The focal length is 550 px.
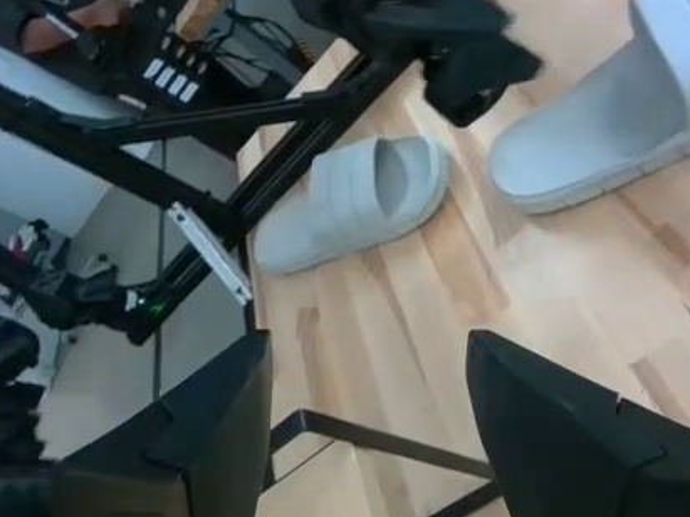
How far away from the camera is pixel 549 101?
405mm

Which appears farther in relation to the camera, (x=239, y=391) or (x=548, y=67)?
(x=548, y=67)

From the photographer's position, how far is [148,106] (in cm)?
178.5

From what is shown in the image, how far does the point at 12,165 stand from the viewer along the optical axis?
404.2 centimetres

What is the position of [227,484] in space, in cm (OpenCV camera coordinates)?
(-1.5, 3.0, 7.1)

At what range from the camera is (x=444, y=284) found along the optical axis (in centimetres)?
45.2

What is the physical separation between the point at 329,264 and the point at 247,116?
198 mm

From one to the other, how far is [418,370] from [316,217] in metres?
0.174

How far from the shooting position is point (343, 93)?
0.632 m

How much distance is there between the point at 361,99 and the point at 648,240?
38.0 cm

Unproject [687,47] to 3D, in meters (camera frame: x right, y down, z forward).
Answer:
(0.190, -0.117, 0.305)

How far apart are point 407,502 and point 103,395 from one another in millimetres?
3237

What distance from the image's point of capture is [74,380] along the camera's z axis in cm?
363.9

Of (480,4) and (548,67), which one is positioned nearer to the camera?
(480,4)

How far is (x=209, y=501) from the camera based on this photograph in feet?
0.208

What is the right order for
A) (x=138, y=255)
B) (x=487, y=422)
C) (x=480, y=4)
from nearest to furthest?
(x=487, y=422) → (x=480, y=4) → (x=138, y=255)

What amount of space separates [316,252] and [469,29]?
325 mm

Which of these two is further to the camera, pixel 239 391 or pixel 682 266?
pixel 682 266

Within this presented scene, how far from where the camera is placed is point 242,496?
79 mm

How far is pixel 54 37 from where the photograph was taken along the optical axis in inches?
67.61

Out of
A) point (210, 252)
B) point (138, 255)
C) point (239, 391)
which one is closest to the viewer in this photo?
point (239, 391)

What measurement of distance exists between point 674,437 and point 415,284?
411 mm

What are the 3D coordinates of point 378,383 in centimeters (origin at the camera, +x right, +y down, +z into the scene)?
(2.8, 10.5, 46.3)
